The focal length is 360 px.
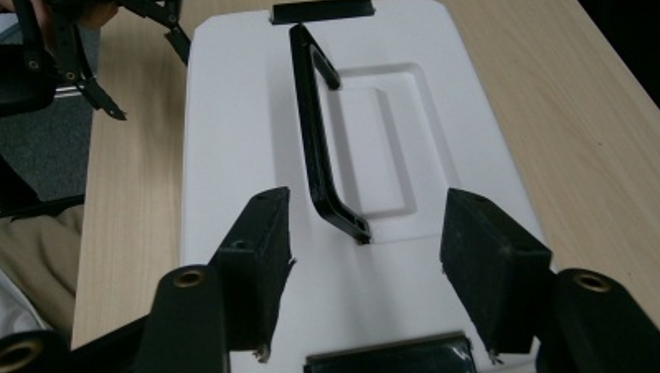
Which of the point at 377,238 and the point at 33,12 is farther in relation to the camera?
the point at 33,12

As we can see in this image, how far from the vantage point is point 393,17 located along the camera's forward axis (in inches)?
9.54

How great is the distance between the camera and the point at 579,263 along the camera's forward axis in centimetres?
31.3

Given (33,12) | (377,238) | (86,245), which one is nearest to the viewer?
(377,238)

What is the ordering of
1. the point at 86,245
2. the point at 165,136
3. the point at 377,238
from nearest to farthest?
the point at 377,238 < the point at 86,245 < the point at 165,136

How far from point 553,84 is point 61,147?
133.0 cm

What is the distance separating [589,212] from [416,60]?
0.244 m

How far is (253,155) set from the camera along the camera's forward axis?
190mm

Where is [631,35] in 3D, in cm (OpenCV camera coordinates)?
(97.9, -49.1, 115.7)

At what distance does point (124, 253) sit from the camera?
31.6 cm

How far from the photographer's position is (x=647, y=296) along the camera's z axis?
302 mm

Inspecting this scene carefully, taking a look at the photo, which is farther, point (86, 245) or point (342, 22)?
point (86, 245)

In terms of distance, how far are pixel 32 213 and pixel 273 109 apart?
51.9 cm

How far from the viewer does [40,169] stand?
3.648 feet

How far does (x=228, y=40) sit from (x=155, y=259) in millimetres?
199

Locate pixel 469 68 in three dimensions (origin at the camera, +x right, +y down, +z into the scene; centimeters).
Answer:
(8.6, -7.3, 22.2)

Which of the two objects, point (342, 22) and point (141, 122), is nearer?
point (342, 22)

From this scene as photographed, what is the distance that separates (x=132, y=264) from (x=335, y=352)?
0.238 m

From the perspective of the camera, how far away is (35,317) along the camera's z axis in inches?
14.27

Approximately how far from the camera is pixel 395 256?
0.167 m

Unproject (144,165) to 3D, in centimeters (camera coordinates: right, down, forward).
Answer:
(-18.3, -2.0, 35.4)

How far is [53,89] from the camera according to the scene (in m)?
0.395

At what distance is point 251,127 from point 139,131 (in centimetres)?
23.5
